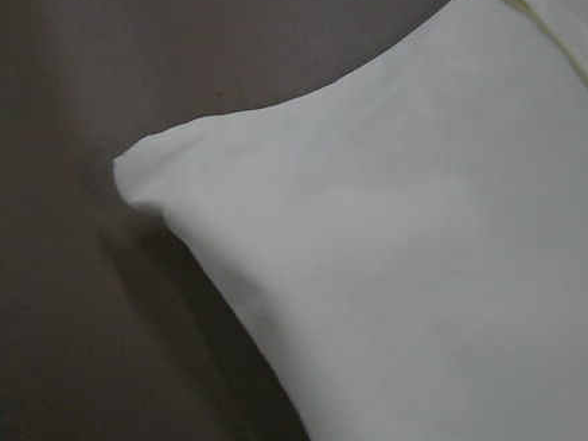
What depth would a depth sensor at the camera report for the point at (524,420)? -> 236 millimetres, roughly.
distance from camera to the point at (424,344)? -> I'd estimate 244 millimetres.
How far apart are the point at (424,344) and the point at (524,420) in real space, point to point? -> ~44 millimetres
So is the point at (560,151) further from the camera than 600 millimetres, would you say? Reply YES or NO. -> NO
